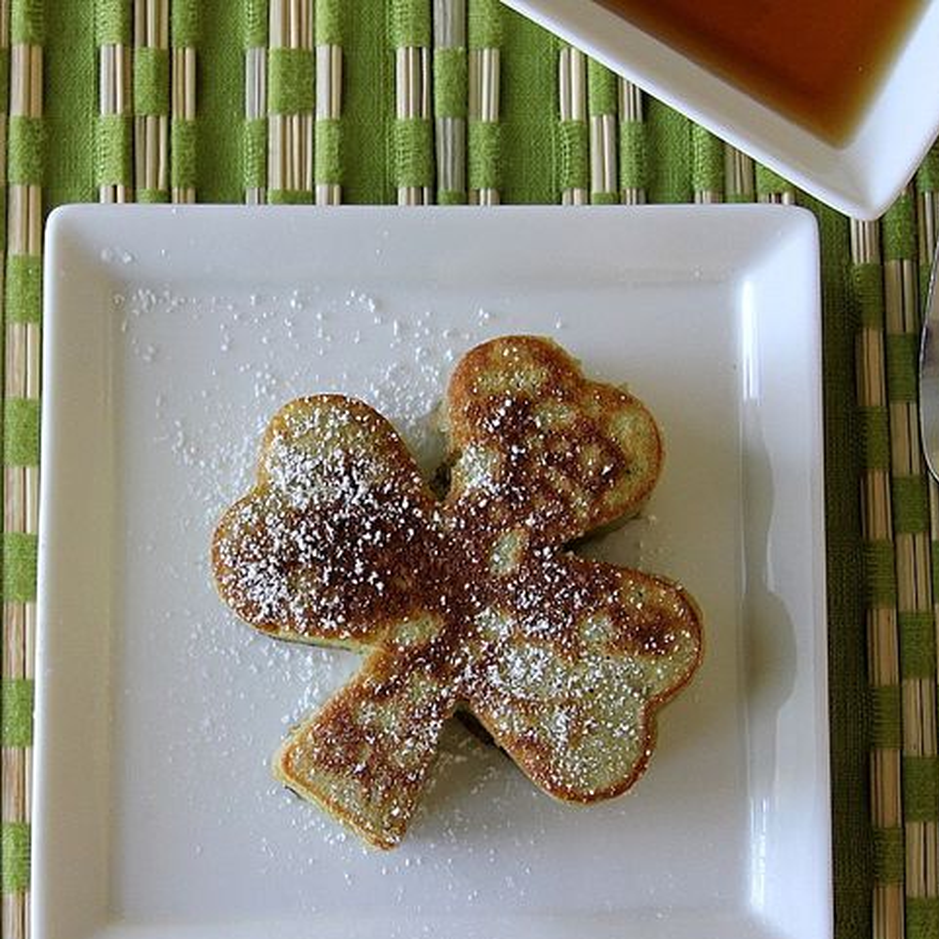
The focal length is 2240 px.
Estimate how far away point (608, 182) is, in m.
0.430
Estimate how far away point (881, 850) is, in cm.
42.4
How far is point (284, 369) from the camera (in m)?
0.418
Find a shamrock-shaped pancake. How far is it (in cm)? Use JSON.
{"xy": [463, 586], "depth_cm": 39.7}
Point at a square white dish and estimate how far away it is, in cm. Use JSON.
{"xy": [231, 692], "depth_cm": 41.4}
